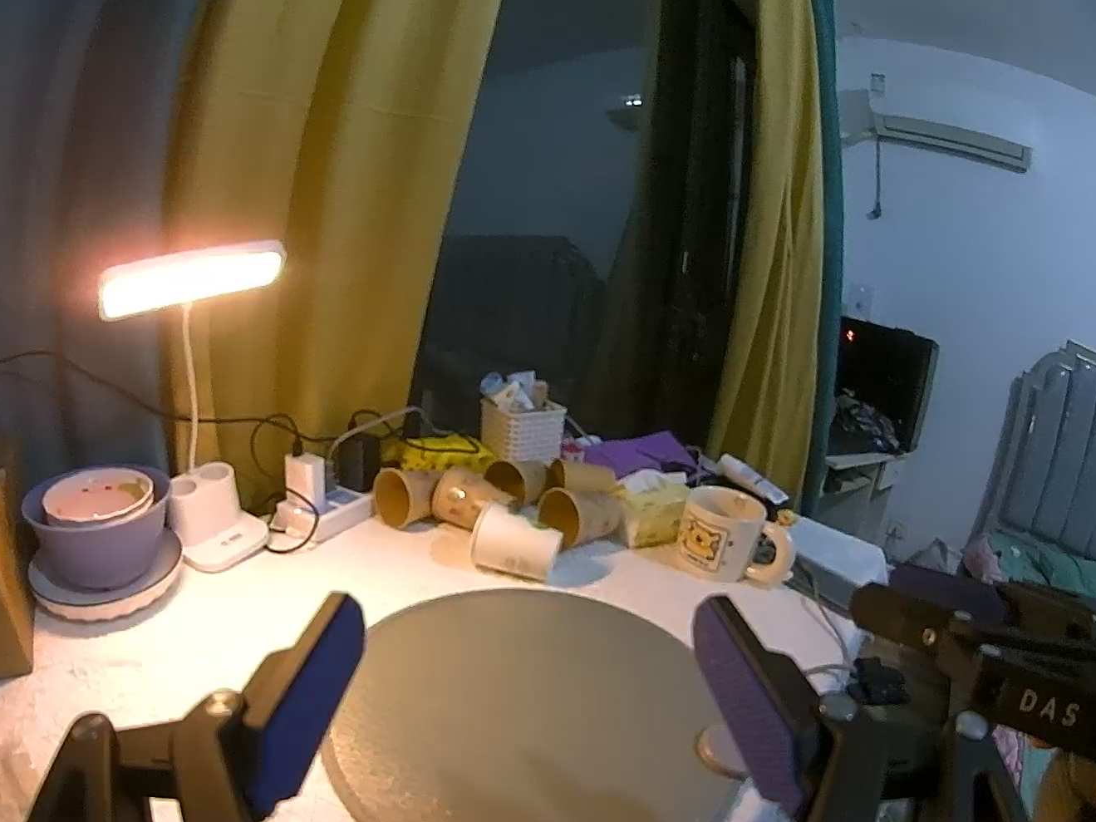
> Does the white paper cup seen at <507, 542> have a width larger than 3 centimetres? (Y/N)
Y
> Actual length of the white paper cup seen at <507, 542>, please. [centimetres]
8.6 centimetres
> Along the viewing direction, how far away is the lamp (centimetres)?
27.1 centimetres
